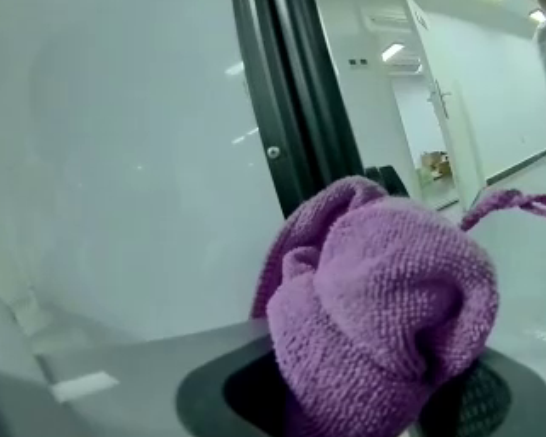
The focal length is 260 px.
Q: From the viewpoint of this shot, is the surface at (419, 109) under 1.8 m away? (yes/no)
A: No.
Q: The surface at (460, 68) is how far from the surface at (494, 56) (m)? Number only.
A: 0.90
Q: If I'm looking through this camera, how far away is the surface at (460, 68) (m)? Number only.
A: 1.99
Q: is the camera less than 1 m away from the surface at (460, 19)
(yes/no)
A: No.
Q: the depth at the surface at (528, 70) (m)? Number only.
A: 2.20
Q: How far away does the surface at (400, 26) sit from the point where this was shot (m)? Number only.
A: 2.07
